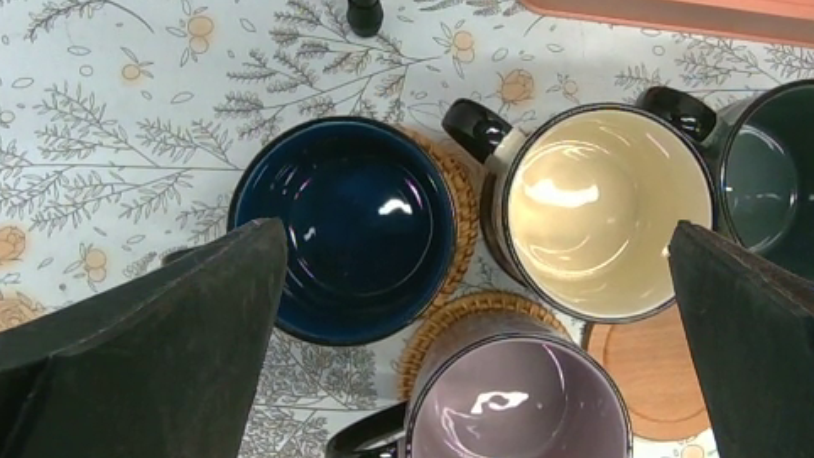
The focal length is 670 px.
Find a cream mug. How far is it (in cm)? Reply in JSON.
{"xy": [586, 195], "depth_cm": 34.5}
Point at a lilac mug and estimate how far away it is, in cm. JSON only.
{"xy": [510, 438], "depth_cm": 33.5}
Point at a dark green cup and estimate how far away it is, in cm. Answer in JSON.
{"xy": [811, 161], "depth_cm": 33.9}
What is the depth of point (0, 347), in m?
0.078
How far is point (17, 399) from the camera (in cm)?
6.5
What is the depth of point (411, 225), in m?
0.335
